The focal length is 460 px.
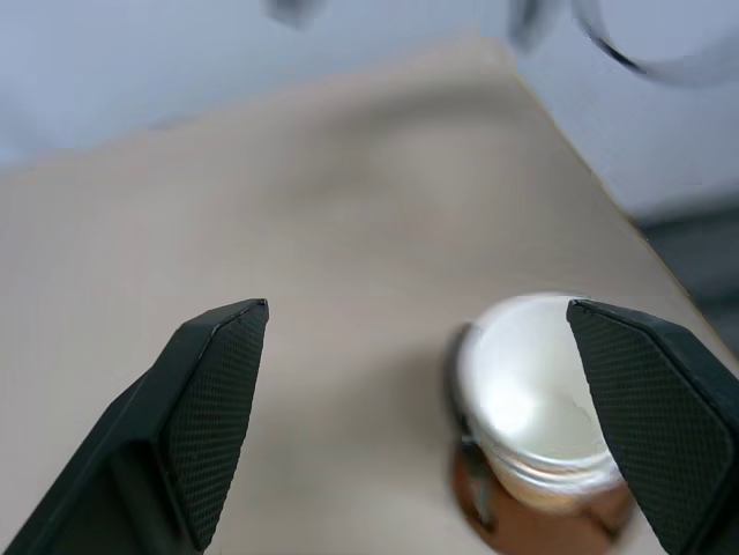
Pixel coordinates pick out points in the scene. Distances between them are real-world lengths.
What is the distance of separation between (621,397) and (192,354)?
0.249ft

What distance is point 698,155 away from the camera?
921 millimetres

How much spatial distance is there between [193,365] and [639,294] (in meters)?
0.34

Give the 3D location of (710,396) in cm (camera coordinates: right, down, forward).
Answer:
(4.8, 1.6, 6.3)

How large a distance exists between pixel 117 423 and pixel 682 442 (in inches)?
3.18

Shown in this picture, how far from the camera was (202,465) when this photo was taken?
0.07 meters

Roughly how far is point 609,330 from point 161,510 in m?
0.08

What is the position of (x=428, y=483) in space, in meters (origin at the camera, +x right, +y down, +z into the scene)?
(0.036, 0.127, 0.280)

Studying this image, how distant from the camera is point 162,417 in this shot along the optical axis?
0.06m

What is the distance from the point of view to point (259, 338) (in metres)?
0.10

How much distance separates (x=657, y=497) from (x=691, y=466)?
0.035 ft

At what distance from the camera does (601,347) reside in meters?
0.09

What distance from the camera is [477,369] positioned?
0.21 metres

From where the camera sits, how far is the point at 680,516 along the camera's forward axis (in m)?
0.07

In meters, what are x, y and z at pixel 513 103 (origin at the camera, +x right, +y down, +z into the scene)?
(0.150, -0.185, 0.475)

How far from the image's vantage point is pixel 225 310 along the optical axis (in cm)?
9.1

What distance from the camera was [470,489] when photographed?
0.27 metres
